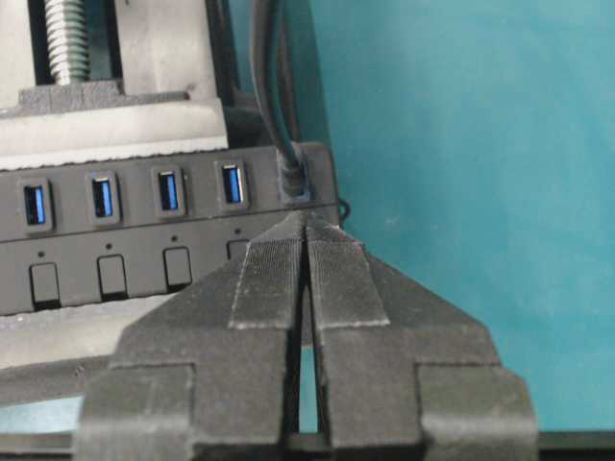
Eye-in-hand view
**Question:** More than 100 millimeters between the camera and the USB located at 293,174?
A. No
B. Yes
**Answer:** B

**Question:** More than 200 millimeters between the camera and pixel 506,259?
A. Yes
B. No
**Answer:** A

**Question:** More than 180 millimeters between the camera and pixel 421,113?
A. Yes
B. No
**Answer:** A

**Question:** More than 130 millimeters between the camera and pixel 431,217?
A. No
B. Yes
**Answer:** B

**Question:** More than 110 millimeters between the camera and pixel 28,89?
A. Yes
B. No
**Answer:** A

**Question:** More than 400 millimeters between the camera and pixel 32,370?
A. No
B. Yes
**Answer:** A

